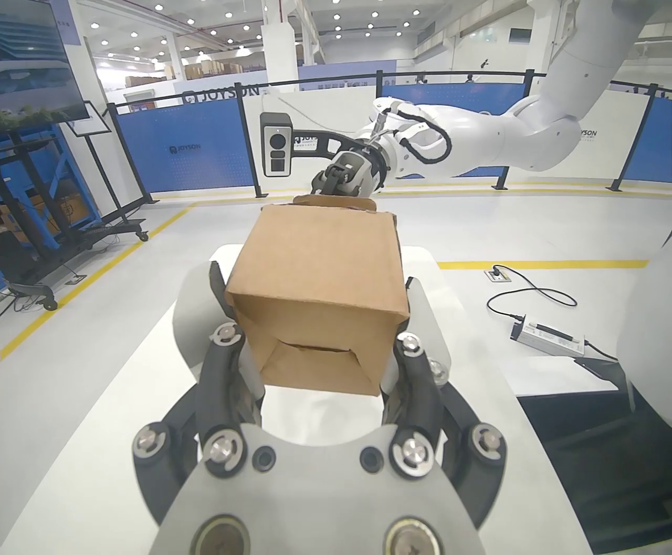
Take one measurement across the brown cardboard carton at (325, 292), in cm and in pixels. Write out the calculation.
Physical span ~ 7.4 cm
Edges: (228, 283), (407, 300)
Apparent span = sqrt((407 - 228)**2 + (300 - 283)**2) = 180 px
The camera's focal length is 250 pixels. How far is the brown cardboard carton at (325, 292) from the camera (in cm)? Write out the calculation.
Distance from the camera = focal length * physical span / apparent span = 250 * 7.4 / 180 = 10.3 cm
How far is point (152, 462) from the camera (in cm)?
6.1
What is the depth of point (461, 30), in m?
4.02
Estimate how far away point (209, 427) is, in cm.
6.2
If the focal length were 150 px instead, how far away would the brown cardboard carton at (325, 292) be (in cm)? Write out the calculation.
Distance from the camera = focal length * physical span / apparent span = 150 * 7.4 / 180 = 6.2 cm
